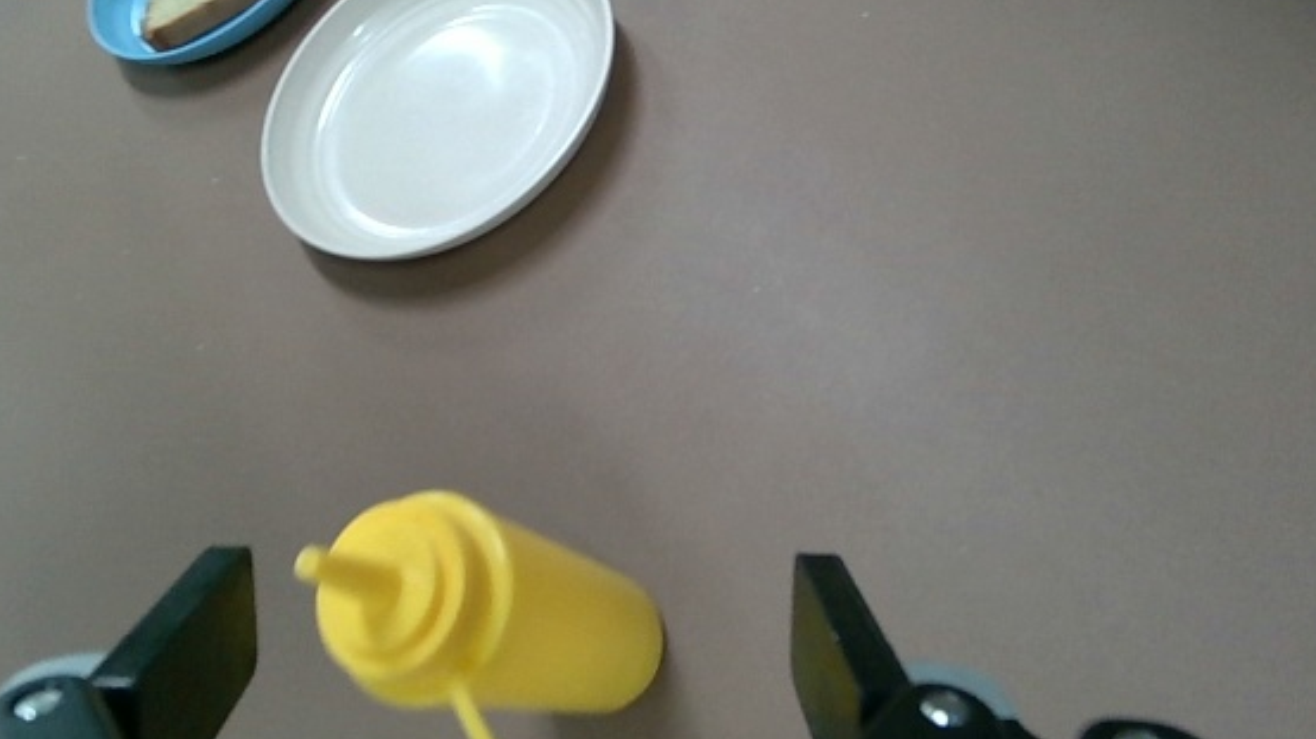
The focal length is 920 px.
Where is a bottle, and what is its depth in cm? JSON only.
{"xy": [483, 604], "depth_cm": 20.5}
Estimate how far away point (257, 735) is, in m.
0.360
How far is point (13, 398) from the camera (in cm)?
50.3
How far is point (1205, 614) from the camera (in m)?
0.270
